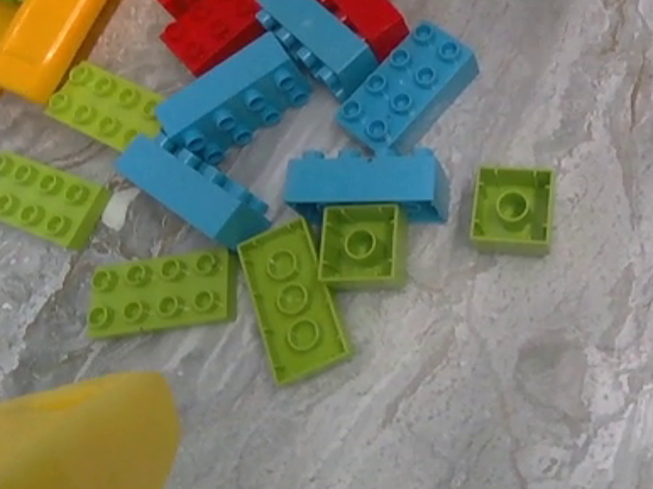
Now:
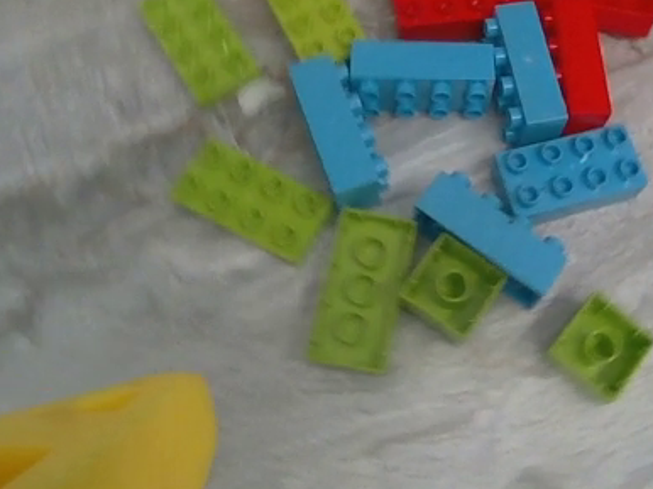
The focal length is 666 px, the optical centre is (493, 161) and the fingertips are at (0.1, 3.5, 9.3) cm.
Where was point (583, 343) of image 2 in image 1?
[498, 214]
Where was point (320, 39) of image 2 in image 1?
[131, 126]
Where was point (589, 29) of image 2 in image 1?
out of view
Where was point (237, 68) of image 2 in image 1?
[85, 198]
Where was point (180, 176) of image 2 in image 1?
[90, 315]
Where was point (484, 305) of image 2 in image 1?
[394, 240]
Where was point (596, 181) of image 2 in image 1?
[428, 80]
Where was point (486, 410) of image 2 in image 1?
[460, 324]
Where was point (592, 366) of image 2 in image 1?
[523, 227]
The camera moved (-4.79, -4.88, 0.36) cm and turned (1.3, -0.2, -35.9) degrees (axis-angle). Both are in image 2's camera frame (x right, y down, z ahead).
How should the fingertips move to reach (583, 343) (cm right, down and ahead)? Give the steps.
Same point in image 1: (498, 214)
Lens distortion: small
Without the rotation = (498, 214) rotated by (-1.3, 0.2, 35.9) degrees = (464, 222)
Disparity in y = 222 − 343 = -121 px
Pixels from centre = 222 − 161 = 61 px
Depth = (focal length × move down − pixels from centre × move ahead) / disparity = (666 × (-4.88) − 61 × 0.36) / (-121) = (-3250.08 − 21.96) / (-121) = -3272.04 / (-121) = 27.0 cm
Right of the camera = (x − centre x) × depth / focal length = (583 − 493) × 27.0 / 666 = 3.6 cm
Down from the camera = (y − centre y) × depth / focal length = (343 − 161) × 27.0 / 666 = 7.4 cm
From the fingertips = (right, down, depth) − fingertips = (3.6, 7.4, 27.0) − (0.1, 3.5, 9.3) = (3.5, 3.9, 17.7) cm
Between the fingers? no
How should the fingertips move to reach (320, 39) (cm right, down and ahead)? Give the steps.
Same point in image 1: (131, 126)
Lens distortion: small
Without the rotation = (131, 126) rotated by (-1.3, 0.2, 35.9) degrees = (220, -63)
Disparity in y = -63 − 39 = -102 px
Pixels from centre = -63 − 161 = -224 px
Depth = (focal length × move down − pixels from centre × move ahead) / disparity = (666 × (-4.88) − (-224) × 0.36) / (-102) = (-3250.08 − (-80.64)) / (-102) = -3169.44 / (-102) = 31.1 cm
Right of the camera = (x − centre x) × depth / focal length = (320 − 493) × 31.1 / 666 = -8.1 cm
Down from the camera = (y − centre y) × depth / focal length = (39 − 161) × 31.1 / 666 = -5.7 cm
From the fingertips = (right, down, depth) − fingertips = (-8.1, -5.7, 31.1) − (0.1, 3.5, 9.3) = (-8.2, -9.2, 21.8) cm
Between the fingers? no
